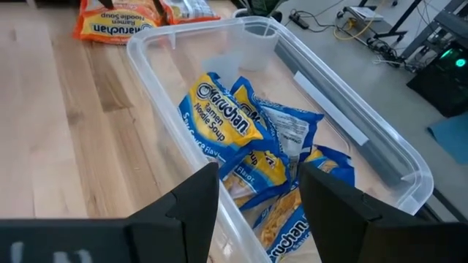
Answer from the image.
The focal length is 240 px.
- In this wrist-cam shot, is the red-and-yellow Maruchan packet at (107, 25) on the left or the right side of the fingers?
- The side of the gripper that the red-and-yellow Maruchan packet at (107, 25) is on is the left.
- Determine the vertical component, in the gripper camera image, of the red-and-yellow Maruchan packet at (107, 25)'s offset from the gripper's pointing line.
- In the gripper's frame, the red-and-yellow Maruchan packet at (107, 25) sits relative to its pointing line, up or down, at 8.7 cm up.
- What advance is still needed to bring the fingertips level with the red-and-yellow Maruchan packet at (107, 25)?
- In the pointing direction, the distance still to close between the jaws and the red-and-yellow Maruchan packet at (107, 25) is 35.9 cm.
